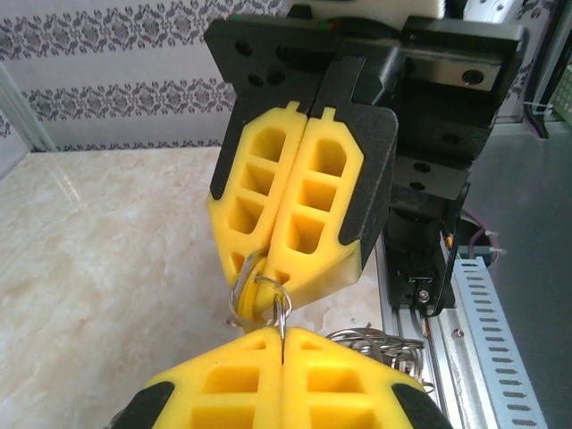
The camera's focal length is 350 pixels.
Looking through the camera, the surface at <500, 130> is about sixty-one centimetres away.
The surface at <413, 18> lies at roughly eleven centimetres from the camera.
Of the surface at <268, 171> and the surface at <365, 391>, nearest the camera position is the surface at <365, 391>.
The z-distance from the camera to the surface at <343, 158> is ten centimetres.
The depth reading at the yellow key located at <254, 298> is eleven centimetres.
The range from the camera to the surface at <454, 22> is ten centimetres.
